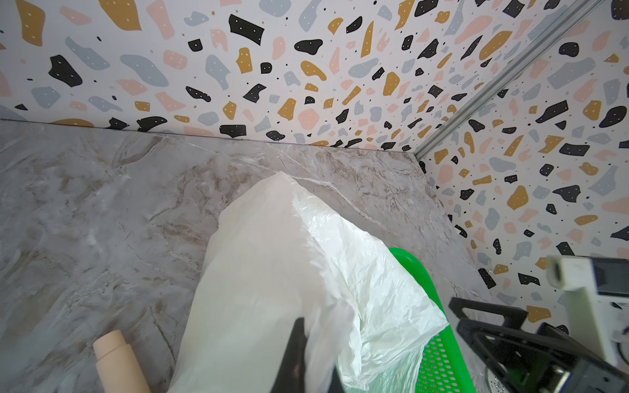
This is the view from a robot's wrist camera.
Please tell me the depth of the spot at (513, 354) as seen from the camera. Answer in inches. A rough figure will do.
About 8 in.
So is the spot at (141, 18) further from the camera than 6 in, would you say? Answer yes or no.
Yes.
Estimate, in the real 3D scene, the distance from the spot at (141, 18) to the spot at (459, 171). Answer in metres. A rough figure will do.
About 0.84 m.
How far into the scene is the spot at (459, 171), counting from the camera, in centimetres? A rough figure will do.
About 72 cm.
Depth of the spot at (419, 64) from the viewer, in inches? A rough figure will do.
About 19 in.
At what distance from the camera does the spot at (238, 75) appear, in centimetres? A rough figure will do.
About 38 cm.
